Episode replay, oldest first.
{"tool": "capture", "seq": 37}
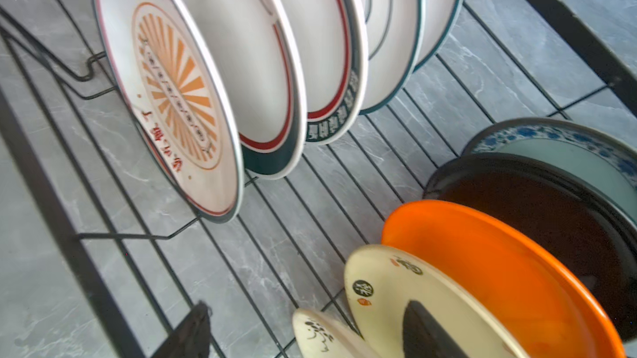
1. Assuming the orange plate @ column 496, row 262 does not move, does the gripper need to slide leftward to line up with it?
Nope
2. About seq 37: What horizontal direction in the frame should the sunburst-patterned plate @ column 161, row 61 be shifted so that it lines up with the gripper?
right
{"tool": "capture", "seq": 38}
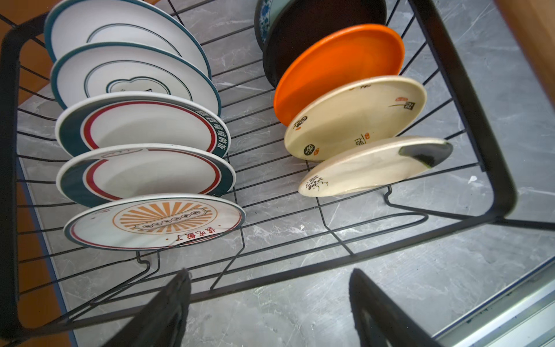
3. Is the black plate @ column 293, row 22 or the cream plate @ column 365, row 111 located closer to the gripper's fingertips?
cream plate
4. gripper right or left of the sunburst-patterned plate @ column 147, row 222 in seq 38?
right
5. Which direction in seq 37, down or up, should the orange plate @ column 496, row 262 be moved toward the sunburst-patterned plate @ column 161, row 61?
up
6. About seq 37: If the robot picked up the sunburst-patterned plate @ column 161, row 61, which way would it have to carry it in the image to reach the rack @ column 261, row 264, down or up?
down
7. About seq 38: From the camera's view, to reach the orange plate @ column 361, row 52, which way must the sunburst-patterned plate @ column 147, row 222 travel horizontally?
right
